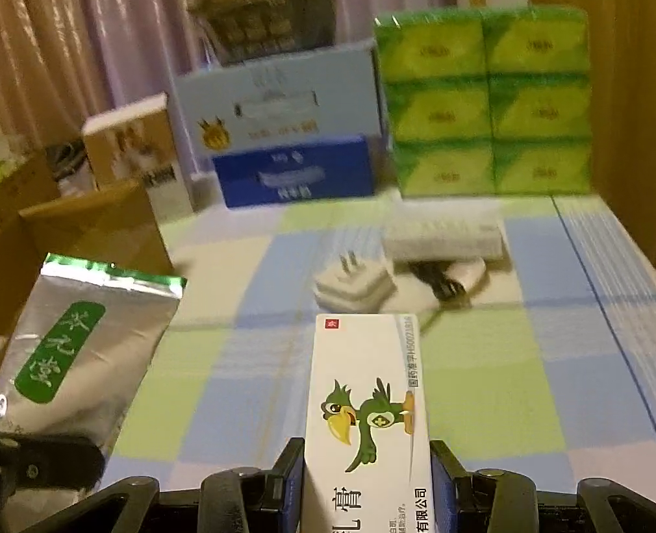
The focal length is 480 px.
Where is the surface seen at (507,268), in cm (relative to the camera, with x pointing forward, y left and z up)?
(48.7, -18.8, 0.1)

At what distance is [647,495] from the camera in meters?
0.241

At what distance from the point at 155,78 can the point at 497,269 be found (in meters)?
1.565

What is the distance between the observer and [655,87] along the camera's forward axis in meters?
0.699

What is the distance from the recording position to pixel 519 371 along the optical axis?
36.6 cm

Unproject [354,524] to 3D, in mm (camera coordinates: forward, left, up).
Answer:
(110, -6, -65)

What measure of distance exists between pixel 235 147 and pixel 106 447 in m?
0.560

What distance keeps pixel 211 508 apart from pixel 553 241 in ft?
1.725

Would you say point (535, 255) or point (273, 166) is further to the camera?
point (273, 166)

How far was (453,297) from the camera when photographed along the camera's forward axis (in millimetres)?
442

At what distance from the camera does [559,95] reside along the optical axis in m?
0.535

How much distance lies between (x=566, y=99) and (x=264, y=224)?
0.433m

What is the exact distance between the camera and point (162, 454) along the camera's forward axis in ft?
1.164

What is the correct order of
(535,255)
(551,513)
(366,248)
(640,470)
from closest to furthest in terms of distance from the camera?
(551,513)
(640,470)
(535,255)
(366,248)

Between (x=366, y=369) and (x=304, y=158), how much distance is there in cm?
55.7

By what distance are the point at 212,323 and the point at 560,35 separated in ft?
1.734

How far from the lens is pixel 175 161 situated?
69.7cm

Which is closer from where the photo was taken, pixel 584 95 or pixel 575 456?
pixel 575 456

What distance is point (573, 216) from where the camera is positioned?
55.8 cm

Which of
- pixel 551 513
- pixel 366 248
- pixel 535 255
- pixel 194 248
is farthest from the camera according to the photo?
pixel 194 248

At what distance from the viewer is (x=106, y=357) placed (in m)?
0.187

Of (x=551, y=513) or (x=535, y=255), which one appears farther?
(x=535, y=255)

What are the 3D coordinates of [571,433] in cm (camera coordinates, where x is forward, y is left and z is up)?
(30.1, -17.4, -11.6)
